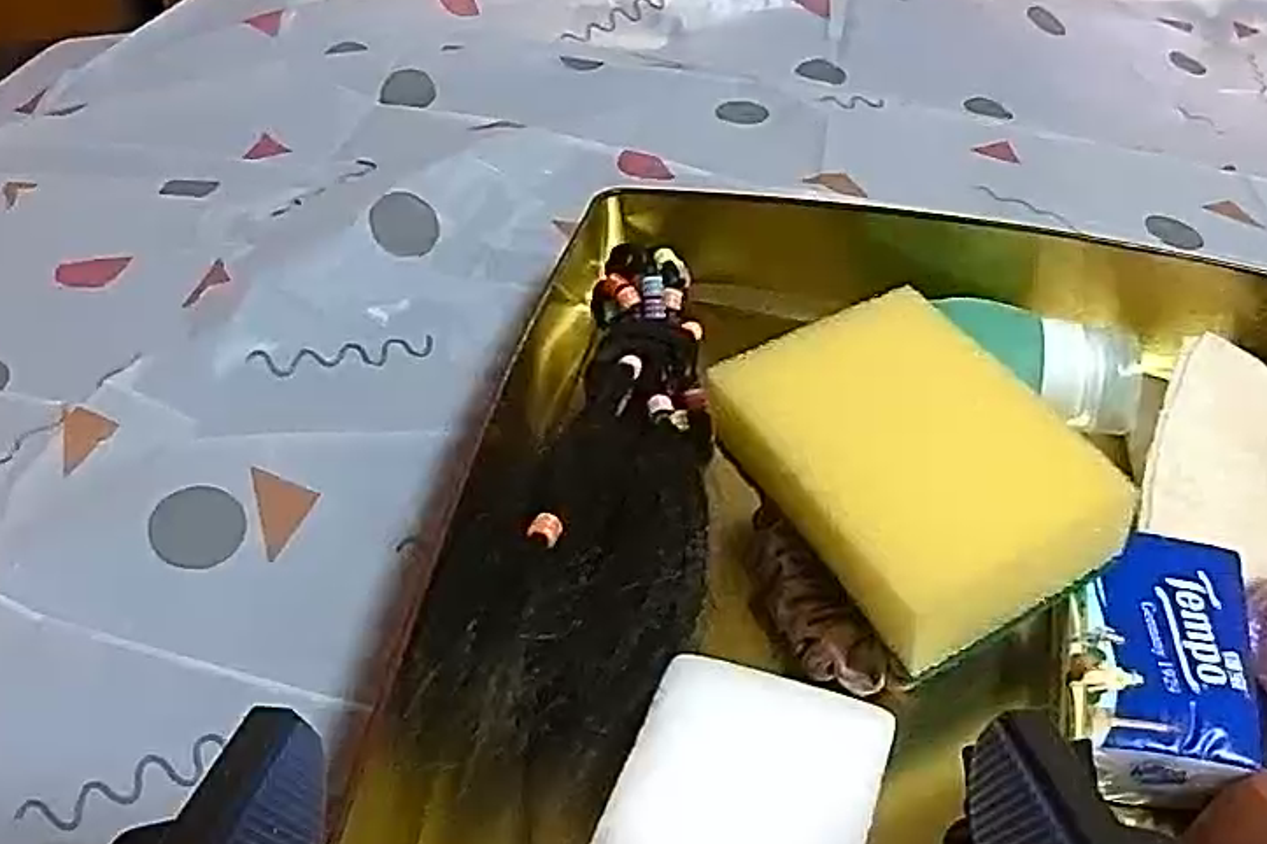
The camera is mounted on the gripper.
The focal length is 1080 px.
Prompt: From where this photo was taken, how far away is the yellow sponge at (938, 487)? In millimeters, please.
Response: 255 mm.

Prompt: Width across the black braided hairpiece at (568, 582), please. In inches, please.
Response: 2.6 in.

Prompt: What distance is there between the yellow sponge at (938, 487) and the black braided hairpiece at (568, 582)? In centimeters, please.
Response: 9.2 cm.

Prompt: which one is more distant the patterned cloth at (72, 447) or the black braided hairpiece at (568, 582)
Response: The patterned cloth.

